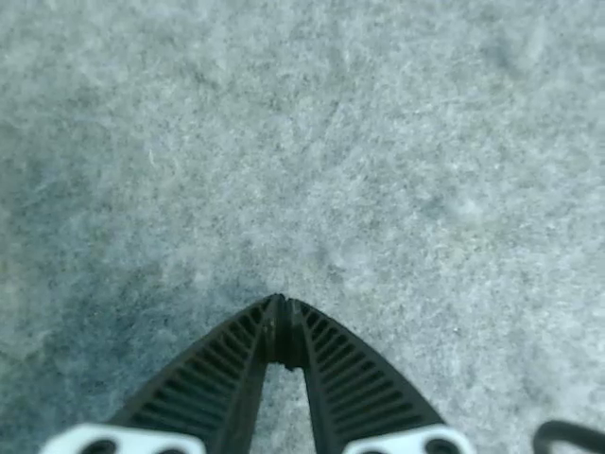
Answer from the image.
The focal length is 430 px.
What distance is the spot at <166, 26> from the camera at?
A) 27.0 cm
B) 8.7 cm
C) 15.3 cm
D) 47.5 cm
C
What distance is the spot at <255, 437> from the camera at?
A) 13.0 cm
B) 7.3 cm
A
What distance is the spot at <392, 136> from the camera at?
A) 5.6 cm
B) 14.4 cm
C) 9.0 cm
B
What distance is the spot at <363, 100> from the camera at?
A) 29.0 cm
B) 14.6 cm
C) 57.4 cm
B
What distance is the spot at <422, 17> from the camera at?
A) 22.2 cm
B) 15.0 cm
B
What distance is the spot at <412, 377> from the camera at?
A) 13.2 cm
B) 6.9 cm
A
